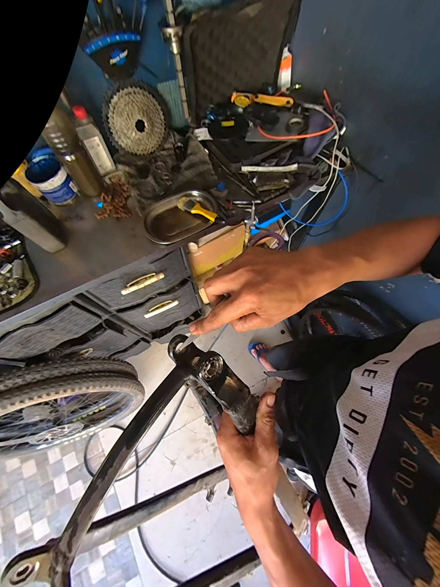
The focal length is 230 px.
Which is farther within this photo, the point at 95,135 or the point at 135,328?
the point at 135,328

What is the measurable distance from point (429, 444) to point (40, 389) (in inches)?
36.10

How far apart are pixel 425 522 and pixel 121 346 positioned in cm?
116.3

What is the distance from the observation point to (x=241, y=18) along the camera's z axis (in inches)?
22.89

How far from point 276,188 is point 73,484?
1.634m

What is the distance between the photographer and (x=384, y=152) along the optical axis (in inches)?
25.93

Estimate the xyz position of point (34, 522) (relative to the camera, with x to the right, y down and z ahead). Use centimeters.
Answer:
(-88.5, 108.7, 109.2)

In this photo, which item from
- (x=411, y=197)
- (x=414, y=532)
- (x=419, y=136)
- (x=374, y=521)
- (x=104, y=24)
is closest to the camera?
(x=414, y=532)

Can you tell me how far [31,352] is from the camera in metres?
0.744

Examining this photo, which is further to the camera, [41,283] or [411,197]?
[411,197]

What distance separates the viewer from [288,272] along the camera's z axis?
24.9 cm

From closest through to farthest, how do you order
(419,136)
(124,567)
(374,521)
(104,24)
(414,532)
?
(414,532), (374,521), (104,24), (419,136), (124,567)

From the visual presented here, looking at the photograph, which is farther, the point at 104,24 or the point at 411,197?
the point at 411,197

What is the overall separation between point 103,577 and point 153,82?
1.939 meters

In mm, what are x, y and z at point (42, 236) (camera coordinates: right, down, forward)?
(-449, -144, 581)

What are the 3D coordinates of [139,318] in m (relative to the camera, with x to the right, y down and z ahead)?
(-0.327, 0.100, 0.929)

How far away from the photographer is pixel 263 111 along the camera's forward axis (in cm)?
72.0

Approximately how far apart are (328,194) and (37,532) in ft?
6.313

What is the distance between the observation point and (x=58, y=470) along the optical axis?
1.172 meters

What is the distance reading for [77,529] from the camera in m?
0.228

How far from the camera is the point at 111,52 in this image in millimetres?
545

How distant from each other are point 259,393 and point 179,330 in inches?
21.98

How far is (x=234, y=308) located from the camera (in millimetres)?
246
